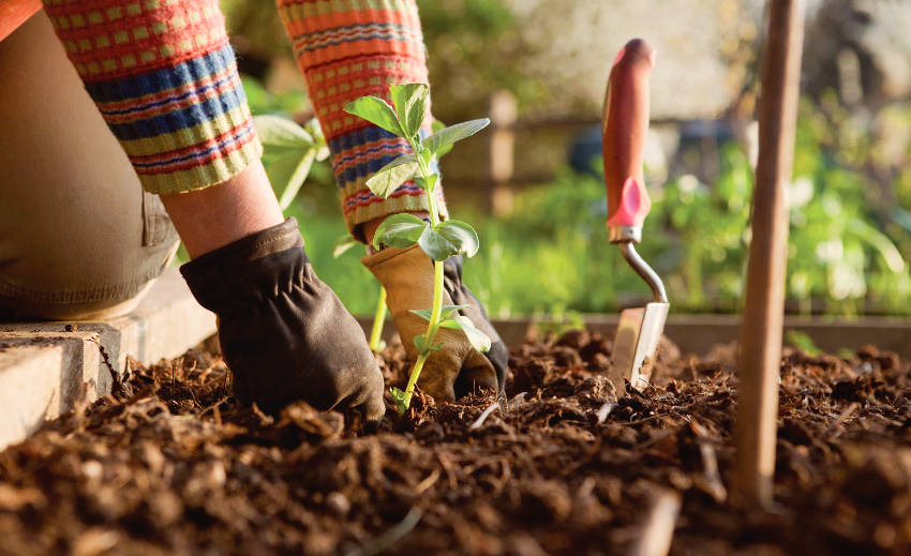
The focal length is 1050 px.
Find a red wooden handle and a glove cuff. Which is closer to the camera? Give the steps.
Red wooden handle: pixel (627, 135), depth ≈ 85.6 cm
Glove cuff: pixel (249, 268), depth ≈ 71.0 cm
Depths: 71.0 < 85.6
Answer: glove cuff
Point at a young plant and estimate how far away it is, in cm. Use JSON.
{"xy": [413, 225], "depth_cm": 72.6}
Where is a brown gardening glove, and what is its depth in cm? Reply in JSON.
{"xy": [285, 326], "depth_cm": 72.3}
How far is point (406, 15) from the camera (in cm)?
90.0
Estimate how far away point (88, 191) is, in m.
0.913
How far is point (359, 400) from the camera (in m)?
0.745
